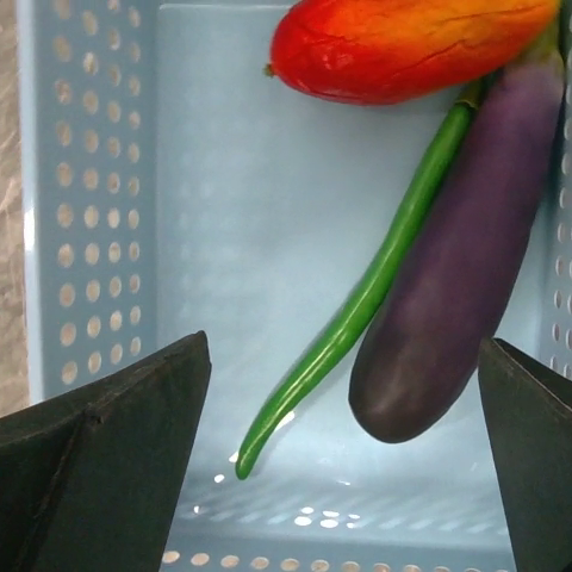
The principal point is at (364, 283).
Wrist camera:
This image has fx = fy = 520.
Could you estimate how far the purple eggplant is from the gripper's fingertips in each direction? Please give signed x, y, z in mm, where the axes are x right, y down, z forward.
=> (37, -7, 62)
